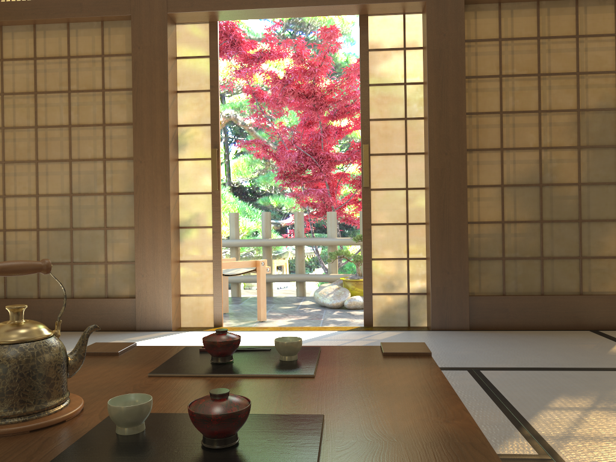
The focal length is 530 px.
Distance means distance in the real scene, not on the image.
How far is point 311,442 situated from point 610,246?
3433mm

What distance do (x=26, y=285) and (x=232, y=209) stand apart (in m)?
6.06

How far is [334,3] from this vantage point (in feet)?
12.0

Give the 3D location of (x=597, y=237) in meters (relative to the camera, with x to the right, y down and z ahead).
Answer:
(1.95, 0.04, 3.61)

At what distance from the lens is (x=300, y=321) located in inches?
184

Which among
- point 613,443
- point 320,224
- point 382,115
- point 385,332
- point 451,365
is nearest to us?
point 613,443

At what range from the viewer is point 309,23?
10035 millimetres

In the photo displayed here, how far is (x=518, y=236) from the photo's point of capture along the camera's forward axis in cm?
365

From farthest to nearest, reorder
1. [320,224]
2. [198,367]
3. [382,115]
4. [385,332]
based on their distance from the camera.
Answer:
[320,224] > [382,115] > [385,332] > [198,367]

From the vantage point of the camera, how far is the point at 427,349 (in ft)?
4.82

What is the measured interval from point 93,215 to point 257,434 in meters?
3.35

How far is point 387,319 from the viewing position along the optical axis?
3820mm

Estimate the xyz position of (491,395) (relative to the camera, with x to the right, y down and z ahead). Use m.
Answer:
(0.75, 0.67, 2.17)

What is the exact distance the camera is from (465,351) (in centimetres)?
295

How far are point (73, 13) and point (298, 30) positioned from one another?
6784mm

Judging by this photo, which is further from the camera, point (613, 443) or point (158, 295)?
point (158, 295)

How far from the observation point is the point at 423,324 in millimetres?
3802

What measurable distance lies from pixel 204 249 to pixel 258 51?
411 centimetres

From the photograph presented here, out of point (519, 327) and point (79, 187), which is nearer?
point (519, 327)

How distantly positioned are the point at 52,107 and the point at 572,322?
3.95m

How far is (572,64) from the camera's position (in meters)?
3.62

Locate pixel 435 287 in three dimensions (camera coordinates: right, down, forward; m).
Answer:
(0.86, 0.38, 3.60)
